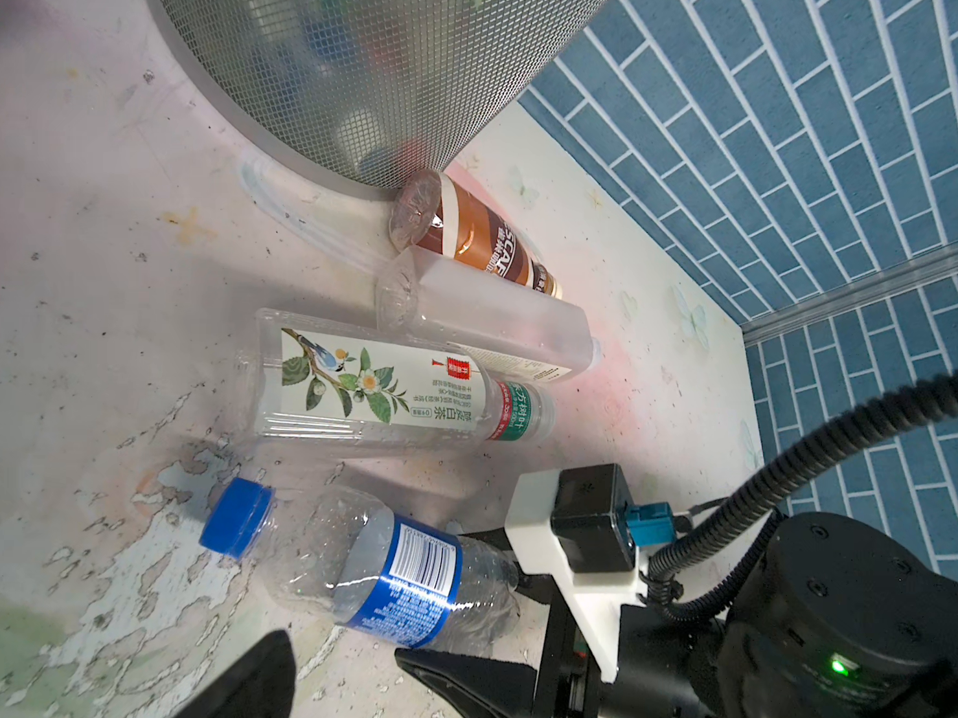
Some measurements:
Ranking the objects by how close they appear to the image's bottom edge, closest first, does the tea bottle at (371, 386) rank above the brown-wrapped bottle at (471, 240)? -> Yes
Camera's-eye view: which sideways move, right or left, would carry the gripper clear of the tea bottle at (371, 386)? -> Right
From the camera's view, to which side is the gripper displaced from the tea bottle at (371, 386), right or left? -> Right
